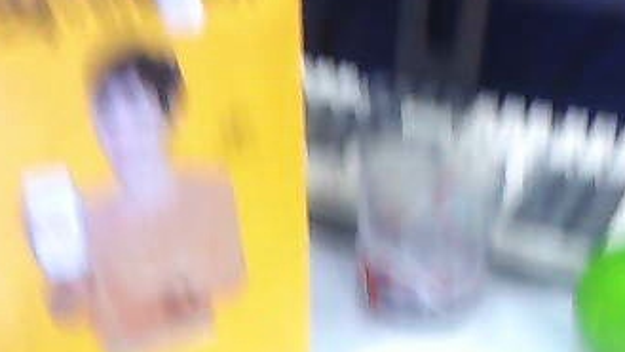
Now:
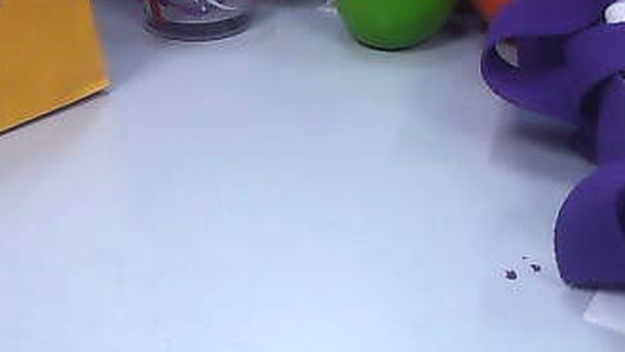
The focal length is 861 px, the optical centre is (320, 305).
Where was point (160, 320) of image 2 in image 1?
out of view
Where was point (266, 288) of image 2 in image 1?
out of view
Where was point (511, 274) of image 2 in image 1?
out of view
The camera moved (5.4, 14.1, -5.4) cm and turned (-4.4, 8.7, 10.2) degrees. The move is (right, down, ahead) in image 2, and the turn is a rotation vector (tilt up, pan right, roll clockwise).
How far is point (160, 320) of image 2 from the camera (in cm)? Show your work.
In image 1: out of view, so can't triangulate
Depth by eye ≈ 33.3 cm
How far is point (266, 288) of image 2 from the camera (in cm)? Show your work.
In image 1: out of view, so can't triangulate
Depth by eye ≈ 34.8 cm
